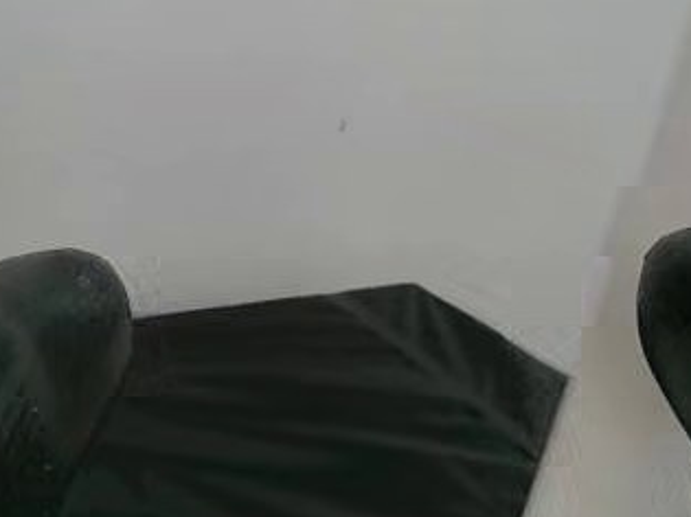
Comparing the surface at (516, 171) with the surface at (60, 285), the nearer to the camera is the surface at (60, 285).
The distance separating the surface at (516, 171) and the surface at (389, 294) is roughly 163 mm.
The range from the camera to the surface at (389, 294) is 838 mm.
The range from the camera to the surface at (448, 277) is 844 mm.
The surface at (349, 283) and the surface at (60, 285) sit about 719 mm from each other.
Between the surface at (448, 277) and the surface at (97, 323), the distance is 764 mm.
